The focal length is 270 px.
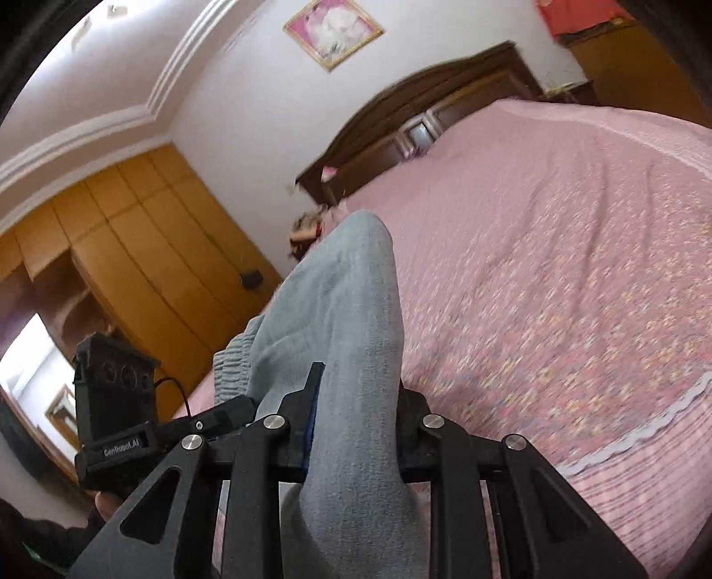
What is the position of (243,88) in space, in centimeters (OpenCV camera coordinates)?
(-101.2, -189.9, 178.6)

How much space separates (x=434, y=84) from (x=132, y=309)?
274.5 cm

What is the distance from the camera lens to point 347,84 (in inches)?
66.27

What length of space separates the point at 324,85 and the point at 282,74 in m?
0.415

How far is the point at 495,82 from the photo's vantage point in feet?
4.323

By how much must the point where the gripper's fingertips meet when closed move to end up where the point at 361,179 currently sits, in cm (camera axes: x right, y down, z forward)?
(4.9, -99.5, 194.1)

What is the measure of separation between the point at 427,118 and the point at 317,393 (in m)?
2.134

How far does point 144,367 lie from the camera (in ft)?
0.639

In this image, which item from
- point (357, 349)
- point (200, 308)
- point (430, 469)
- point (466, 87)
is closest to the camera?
point (430, 469)

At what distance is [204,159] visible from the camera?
2276mm

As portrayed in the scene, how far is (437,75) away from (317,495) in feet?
7.470

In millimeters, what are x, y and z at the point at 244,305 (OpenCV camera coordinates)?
(-1031, 71, 2409)

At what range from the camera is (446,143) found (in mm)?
1488

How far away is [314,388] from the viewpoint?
0.308ft

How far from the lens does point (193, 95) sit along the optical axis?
1.838 metres

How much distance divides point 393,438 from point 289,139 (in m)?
2.515

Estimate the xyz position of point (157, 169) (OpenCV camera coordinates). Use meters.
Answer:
(-1.943, -1.269, 1.948)

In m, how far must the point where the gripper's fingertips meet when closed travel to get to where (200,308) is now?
2.265

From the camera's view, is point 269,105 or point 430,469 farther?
point 269,105

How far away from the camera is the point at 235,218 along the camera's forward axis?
2.633m

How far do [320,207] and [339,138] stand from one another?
24.21 inches

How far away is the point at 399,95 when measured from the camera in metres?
1.626

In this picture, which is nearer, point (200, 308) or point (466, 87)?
point (466, 87)

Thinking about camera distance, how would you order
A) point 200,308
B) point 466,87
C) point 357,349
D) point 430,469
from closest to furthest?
point 430,469
point 357,349
point 466,87
point 200,308

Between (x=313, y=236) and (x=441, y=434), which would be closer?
(x=441, y=434)

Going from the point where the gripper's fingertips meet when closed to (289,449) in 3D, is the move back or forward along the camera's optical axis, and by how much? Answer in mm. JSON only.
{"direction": "back", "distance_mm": 59}

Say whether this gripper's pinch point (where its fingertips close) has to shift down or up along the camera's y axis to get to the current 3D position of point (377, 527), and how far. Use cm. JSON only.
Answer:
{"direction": "down", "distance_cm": 2.6}
